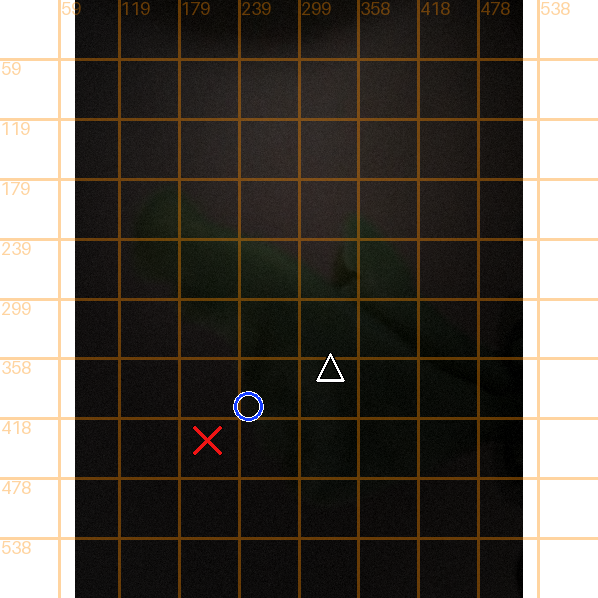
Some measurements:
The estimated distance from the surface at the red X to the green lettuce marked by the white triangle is 125 millimeters.
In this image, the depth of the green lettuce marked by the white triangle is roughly 122 millimeters.
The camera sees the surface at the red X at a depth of 235 millimeters.
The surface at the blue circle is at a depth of 124 millimeters.
